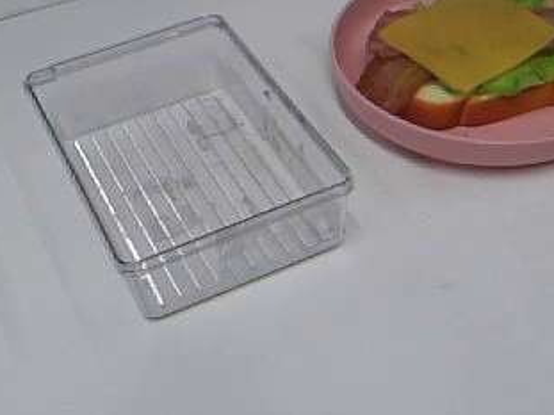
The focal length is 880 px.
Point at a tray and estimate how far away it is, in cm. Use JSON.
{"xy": [209, 184], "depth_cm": 53.9}
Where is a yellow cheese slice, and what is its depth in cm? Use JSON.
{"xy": [471, 36], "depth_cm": 56.5}
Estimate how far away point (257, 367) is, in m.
0.446
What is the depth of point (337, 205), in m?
0.474
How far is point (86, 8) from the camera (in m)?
0.678
